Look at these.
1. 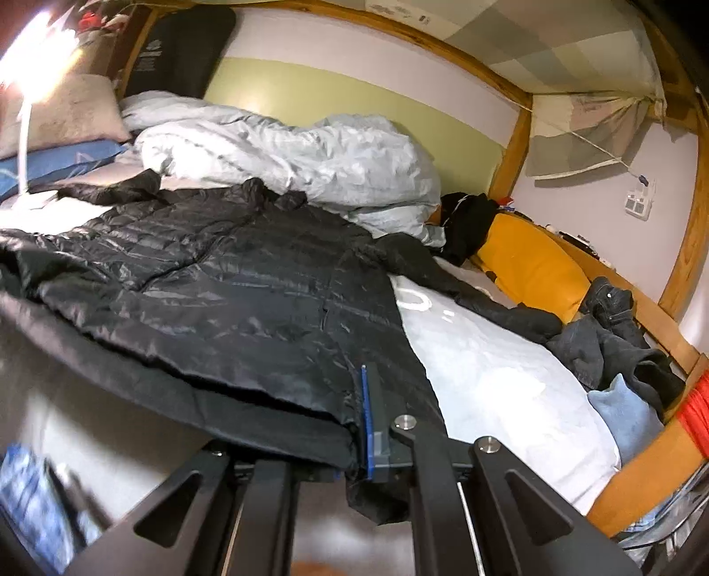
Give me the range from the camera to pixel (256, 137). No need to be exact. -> 77 centimeters.
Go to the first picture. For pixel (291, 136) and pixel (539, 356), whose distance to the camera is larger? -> Pixel (291, 136).
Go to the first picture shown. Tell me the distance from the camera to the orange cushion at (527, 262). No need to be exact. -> 69 centimeters.
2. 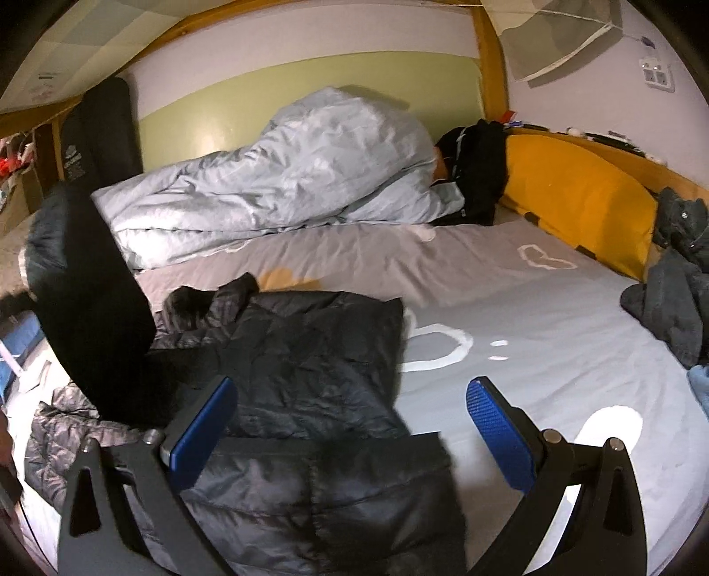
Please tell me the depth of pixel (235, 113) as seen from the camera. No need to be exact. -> 76 centimeters.
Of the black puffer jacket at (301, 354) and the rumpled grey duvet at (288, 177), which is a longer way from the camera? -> The rumpled grey duvet.
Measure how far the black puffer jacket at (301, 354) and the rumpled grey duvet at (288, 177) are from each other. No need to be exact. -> 49 centimeters.
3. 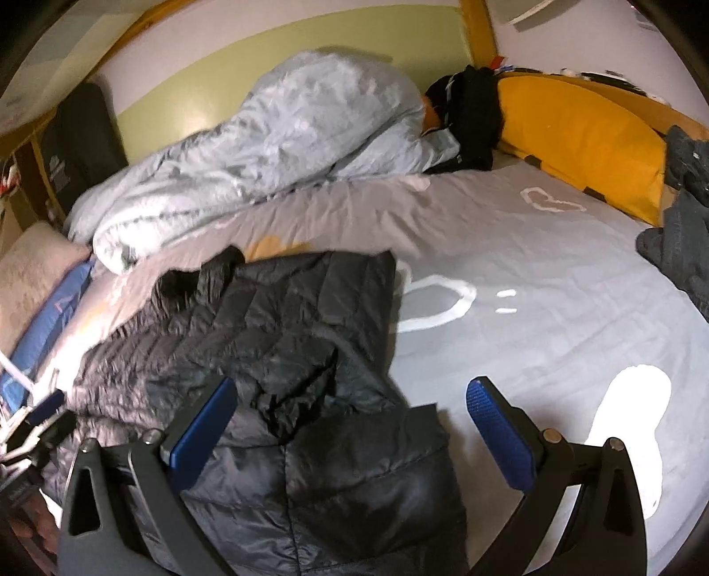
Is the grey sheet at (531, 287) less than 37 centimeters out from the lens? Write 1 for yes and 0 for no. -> 1
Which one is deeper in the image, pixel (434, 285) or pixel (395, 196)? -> Pixel (395, 196).
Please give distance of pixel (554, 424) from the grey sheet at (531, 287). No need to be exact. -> 15 centimeters.
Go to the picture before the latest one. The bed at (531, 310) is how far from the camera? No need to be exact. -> 31 centimeters.
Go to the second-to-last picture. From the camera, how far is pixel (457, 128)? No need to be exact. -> 75 centimeters.
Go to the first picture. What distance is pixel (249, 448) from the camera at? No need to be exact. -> 7 centimeters.
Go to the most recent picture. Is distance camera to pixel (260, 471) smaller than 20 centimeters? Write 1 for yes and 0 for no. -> 1
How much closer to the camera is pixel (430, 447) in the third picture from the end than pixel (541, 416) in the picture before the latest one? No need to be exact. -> 12 centimeters.
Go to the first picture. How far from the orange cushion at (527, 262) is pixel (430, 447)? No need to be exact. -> 81 centimeters.
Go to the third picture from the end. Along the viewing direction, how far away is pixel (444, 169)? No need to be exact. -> 112 centimeters.
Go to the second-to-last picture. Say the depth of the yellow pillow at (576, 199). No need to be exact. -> 41 centimeters.
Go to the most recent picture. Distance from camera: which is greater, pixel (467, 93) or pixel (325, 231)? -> Pixel (467, 93).
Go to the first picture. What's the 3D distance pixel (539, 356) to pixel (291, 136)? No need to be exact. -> 92 centimeters.
